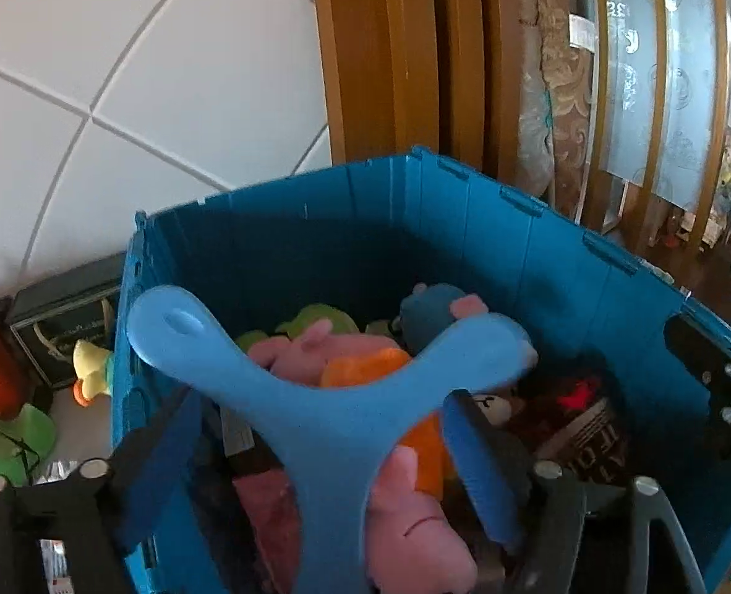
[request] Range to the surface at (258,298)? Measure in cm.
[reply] 51.9 centimeters
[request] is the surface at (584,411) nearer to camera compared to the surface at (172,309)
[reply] No
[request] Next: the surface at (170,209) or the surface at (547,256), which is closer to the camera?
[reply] The surface at (547,256)
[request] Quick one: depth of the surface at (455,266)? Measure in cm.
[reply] 49.5 centimeters
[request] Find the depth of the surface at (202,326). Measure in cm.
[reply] 21.3 centimeters
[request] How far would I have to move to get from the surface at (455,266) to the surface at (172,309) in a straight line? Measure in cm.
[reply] 37.3 centimeters
